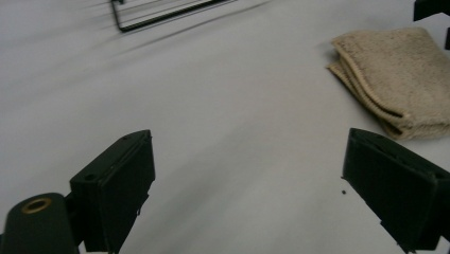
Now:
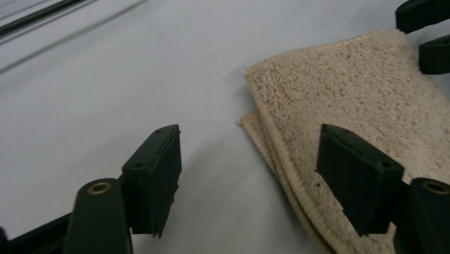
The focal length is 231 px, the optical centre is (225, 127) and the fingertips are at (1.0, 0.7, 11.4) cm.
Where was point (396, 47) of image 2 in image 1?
[422, 36]
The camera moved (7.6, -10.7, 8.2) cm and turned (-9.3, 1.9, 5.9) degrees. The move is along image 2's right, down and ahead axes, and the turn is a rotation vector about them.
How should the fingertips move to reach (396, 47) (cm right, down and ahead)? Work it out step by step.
Match in image 1: (422, 36)
Lens distortion: small
With the camera's turn undone = (422, 36) rotated by (9.3, -1.9, -5.9) degrees = (413, -29)
Parallax in y = -29 - 47 = -76 px
Pixels from centre = -29 - 127 = -156 px
Depth = (focal length * move down - pixels from centre * move ahead) / parallax = (231 * (-10.7) - (-156) * 8.2) / (-76) = (-2471.7 - (-1279.2)) / (-76) = -1192.5 / (-76) = 15.7 cm
Right of the camera ~ 11.8 cm
Down from the camera ~ -5.5 cm
From the fingertips = (right, down, depth) - fingertips = (11.8, -5.5, 15.7) - (1.0, 0.7, 11.4) = (10.8, -6.2, 4.3) cm
If I closed now, would that point be between the fingertips? no
